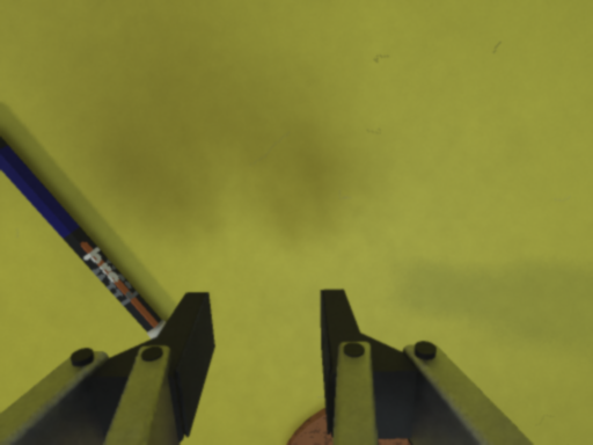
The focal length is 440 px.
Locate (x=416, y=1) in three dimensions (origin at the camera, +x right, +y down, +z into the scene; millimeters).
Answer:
(36, -67, 134)

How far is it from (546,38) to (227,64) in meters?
0.100

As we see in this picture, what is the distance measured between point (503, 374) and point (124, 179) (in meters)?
0.165

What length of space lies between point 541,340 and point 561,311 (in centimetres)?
1.4

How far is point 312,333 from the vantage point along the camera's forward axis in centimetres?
17.4

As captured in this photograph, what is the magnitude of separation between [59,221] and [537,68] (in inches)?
6.53

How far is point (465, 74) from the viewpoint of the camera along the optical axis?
0.141m

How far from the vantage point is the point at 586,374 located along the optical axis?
0.179 m

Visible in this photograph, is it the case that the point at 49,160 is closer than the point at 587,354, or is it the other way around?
the point at 49,160

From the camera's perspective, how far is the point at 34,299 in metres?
0.170

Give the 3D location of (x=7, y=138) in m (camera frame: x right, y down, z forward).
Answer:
(-0.098, -0.029, 0.150)

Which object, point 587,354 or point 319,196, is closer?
point 319,196

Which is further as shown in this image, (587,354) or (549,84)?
(587,354)

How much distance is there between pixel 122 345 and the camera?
17.7cm

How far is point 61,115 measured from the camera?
14.7cm

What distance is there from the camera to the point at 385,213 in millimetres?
157

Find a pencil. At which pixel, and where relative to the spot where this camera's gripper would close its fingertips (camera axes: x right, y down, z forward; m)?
(78, 240), offset (-0.068, -0.021, 0.027)

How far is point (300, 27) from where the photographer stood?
0.137 meters
